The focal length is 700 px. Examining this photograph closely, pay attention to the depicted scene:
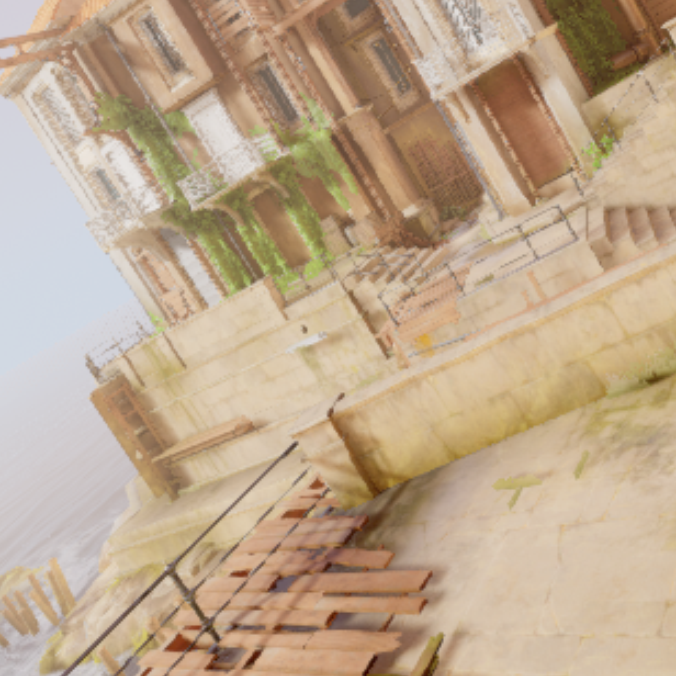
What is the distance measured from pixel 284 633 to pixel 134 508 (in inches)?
1086

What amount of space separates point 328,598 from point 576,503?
260 cm

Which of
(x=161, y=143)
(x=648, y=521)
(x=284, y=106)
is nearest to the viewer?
(x=648, y=521)

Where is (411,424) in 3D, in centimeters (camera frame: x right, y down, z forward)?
(90, 94, 852)

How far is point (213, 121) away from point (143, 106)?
10.3 feet

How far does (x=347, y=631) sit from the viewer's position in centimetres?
679

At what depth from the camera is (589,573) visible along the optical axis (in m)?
5.56

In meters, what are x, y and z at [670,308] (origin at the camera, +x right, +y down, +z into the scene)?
(3.43, -0.30, 6.92)

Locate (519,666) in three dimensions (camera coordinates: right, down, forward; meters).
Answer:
(1.30, 2.21, 5.29)

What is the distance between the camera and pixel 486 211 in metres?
25.0

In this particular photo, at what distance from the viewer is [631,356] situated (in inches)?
287

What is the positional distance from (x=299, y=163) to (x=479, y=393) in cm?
2032

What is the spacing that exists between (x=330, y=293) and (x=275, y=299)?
6.81 ft

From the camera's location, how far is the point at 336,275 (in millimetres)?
22268

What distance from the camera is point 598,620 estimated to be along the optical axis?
5.14 meters

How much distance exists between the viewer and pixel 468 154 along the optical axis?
2112 centimetres

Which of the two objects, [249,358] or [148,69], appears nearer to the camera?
[249,358]

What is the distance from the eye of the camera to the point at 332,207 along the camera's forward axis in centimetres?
2759

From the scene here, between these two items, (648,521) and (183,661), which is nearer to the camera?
(648,521)

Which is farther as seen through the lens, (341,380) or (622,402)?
(341,380)

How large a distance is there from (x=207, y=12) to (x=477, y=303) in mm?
16957

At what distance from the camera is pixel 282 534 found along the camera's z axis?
9.45 meters

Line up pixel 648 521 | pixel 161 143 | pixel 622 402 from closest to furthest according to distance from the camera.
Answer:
pixel 648 521, pixel 622 402, pixel 161 143
